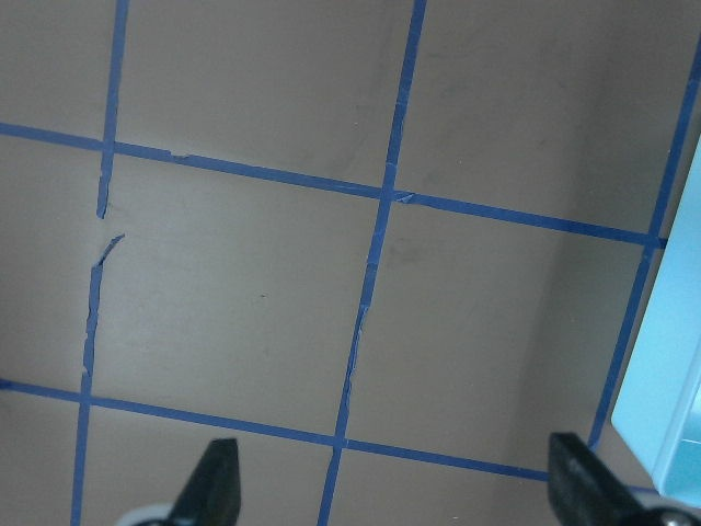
point (47, 163) depth (from camera) (centimetres): 44.9
point (56, 213)–point (606, 409) distance (centimetres): 53.8
point (56, 213)/point (682, 493) closer to camera: point (682, 493)
distance from point (47, 163) to point (682, 493) (centimetres): 59.2
point (25, 132) distance from point (249, 89) (centimetres): 20.1
